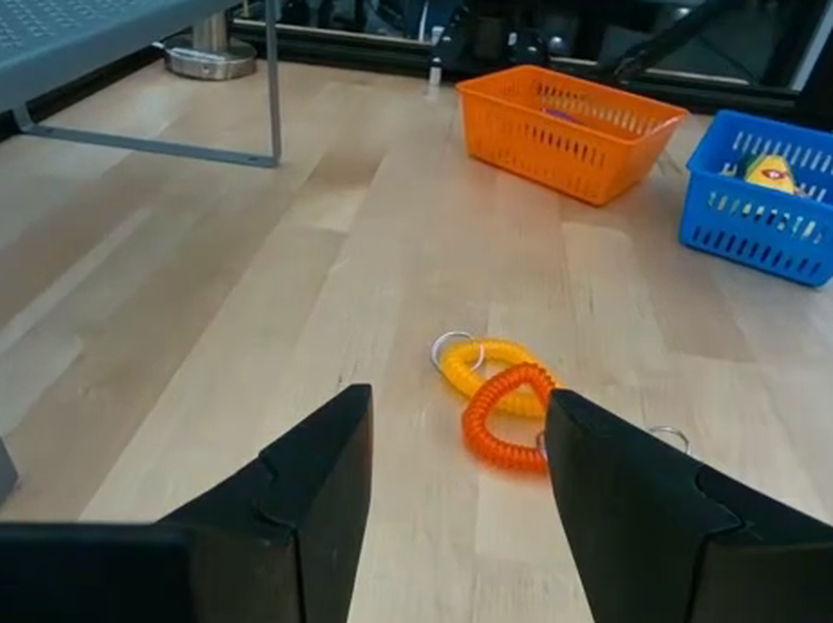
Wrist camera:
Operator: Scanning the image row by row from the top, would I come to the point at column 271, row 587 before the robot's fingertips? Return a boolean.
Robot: false
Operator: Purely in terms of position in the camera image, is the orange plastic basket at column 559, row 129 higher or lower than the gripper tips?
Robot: higher
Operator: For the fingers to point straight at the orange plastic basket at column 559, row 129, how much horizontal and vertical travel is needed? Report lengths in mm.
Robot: right by 106; up by 33
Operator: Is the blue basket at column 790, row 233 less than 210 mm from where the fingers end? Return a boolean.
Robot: false
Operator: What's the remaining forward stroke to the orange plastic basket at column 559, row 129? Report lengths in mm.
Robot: 355
